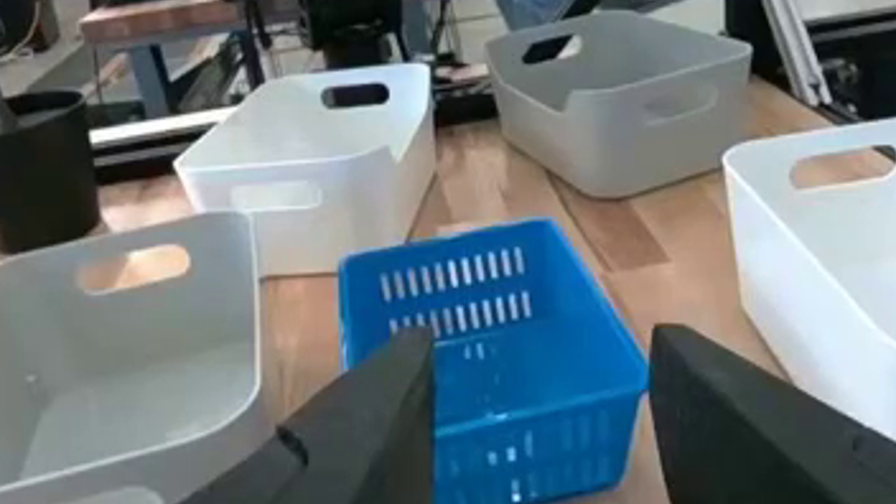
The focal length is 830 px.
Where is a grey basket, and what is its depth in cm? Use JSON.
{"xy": [619, 113], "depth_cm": 54.2}
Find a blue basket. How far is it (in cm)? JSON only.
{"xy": [540, 365], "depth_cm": 40.8}
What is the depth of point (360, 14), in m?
0.72
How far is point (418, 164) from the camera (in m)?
0.58
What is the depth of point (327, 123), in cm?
68.9
